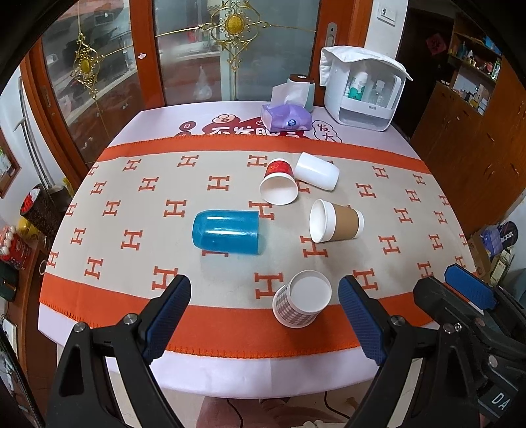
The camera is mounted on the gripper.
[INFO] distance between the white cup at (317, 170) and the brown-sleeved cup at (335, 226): 14.2 centimeters
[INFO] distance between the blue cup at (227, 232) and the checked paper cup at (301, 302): 14.8 centimeters
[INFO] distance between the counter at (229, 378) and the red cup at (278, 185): 33.9 centimeters
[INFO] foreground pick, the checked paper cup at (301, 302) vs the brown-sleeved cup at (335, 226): the checked paper cup
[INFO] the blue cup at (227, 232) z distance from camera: 29.9 centimeters
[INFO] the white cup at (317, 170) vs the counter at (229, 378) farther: the white cup
